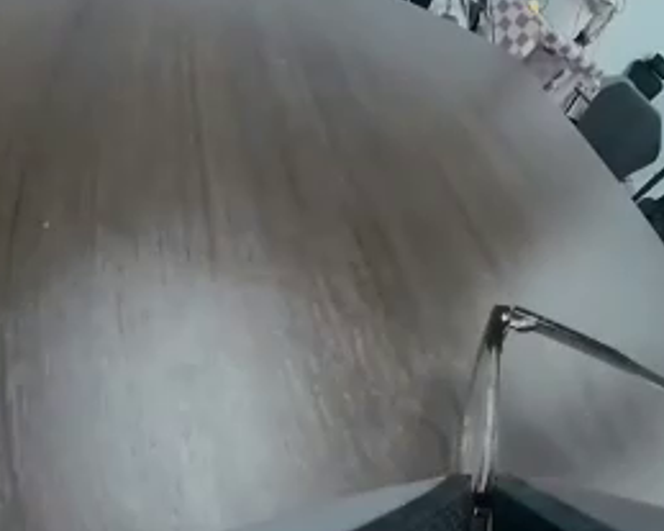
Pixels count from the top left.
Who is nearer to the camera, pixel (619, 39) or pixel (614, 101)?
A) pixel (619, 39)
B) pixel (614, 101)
B) pixel (614, 101)
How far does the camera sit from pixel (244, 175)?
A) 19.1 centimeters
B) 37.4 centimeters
A) 19.1 centimeters
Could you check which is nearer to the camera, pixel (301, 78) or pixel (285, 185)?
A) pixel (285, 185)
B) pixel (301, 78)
A) pixel (285, 185)
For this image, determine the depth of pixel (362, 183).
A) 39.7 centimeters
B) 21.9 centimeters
B) 21.9 centimeters
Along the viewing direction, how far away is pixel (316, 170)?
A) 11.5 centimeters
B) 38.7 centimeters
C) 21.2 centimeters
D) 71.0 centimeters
C) 21.2 centimeters
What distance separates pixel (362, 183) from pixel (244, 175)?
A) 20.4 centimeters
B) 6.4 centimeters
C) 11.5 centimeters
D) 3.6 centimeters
B) 6.4 centimeters
